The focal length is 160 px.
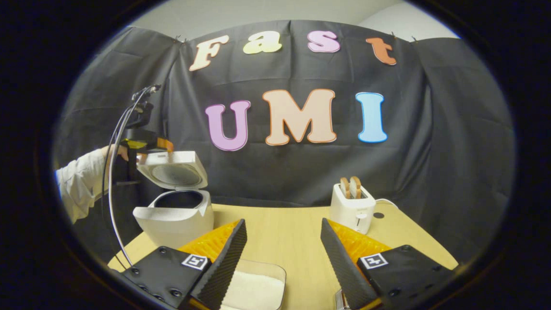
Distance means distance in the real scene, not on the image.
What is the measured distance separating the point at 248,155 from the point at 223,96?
427mm

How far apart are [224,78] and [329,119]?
26.75 inches

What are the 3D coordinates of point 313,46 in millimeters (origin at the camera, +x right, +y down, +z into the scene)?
(207, -729, 677)

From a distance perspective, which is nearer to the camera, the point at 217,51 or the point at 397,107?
the point at 397,107

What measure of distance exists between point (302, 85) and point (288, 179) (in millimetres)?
588

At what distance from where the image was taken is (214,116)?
85.3 cm

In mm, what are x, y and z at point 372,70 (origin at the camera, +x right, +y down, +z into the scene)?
(550, -570, 641)

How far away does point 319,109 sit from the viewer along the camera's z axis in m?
0.743

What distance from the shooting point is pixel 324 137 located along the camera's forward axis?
767 millimetres

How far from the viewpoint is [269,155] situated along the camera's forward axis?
837 millimetres

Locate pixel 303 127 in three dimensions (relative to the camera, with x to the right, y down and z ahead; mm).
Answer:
(141, -163, 772)

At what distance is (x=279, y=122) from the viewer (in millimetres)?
788

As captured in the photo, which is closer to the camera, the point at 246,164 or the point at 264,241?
the point at 264,241

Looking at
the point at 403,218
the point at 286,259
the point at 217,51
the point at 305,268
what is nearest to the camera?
the point at 305,268

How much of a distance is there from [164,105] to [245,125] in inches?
24.70

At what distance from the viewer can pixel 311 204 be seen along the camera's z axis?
2.743 ft

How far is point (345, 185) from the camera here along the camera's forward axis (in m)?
0.515

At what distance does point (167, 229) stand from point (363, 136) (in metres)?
0.949

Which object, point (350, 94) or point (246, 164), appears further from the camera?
point (246, 164)

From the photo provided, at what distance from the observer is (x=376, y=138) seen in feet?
2.321

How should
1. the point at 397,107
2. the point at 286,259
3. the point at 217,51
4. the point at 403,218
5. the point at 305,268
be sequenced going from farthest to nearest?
1. the point at 217,51
2. the point at 397,107
3. the point at 403,218
4. the point at 286,259
5. the point at 305,268

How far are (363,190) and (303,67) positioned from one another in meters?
0.763

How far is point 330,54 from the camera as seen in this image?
67.1cm
